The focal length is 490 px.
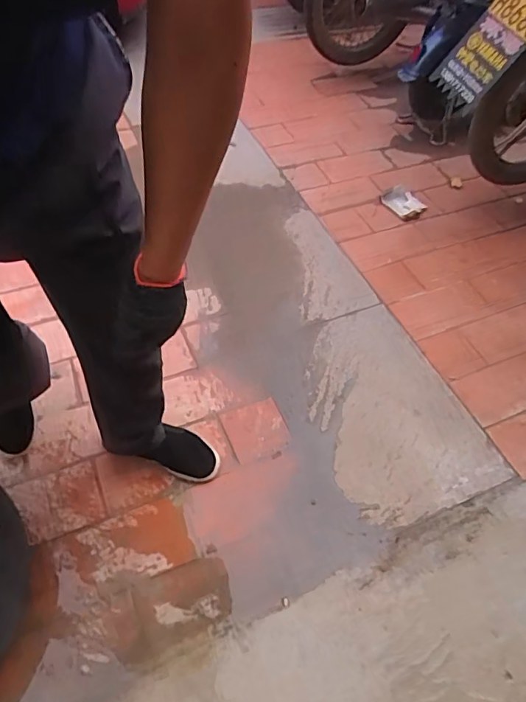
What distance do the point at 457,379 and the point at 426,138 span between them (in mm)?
1260

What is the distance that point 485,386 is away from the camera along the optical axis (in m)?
1.34

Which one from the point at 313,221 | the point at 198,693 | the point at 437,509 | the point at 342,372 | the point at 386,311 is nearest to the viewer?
the point at 198,693

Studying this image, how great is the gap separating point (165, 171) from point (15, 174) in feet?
0.52

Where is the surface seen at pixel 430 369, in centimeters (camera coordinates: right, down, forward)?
(45.9, 4.9, 135.2)

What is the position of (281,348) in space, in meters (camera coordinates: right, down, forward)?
(0.052, -0.007, 1.377)

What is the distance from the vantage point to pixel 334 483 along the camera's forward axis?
1.15 m

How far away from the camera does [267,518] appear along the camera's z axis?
1.08m

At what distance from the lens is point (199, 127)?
0.46 m

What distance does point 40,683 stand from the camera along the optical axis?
0.89 metres

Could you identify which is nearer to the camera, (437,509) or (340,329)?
(437,509)

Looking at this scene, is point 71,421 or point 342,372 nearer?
point 71,421

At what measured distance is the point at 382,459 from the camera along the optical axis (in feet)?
3.91

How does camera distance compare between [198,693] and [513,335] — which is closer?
[198,693]

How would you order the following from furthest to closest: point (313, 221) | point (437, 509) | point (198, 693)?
1. point (313, 221)
2. point (437, 509)
3. point (198, 693)

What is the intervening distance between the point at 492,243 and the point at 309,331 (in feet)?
2.79

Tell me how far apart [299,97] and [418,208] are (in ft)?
3.14

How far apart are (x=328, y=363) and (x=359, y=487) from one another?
13.83 inches

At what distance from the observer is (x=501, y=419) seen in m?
1.28

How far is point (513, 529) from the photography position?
1102 mm

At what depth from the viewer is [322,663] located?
0.93 m

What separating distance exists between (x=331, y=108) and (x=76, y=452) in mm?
1934

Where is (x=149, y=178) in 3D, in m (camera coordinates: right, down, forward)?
(-0.117, -0.177, 0.507)
